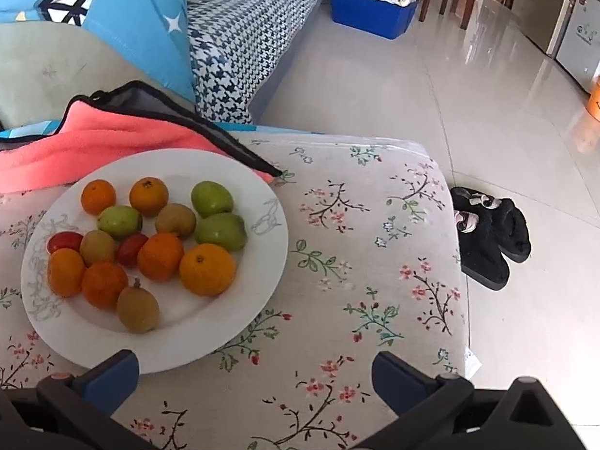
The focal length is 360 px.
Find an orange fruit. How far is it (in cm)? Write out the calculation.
Location: (207, 268)
Edge pixels: (179, 269), (236, 269)
Span in pixels = 236 - 179 = 57 px
True span ≈ 3.6 cm
Distance = focal length × true span / span in pixels = 360 × 3.6 / 57 = 22.7 cm
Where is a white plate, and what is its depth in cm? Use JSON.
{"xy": [83, 333], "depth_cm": 21.5}
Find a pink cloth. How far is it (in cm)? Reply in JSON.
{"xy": [91, 139], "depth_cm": 30.4}
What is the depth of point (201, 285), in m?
0.220
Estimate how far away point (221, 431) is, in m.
0.192
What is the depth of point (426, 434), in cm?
6.2
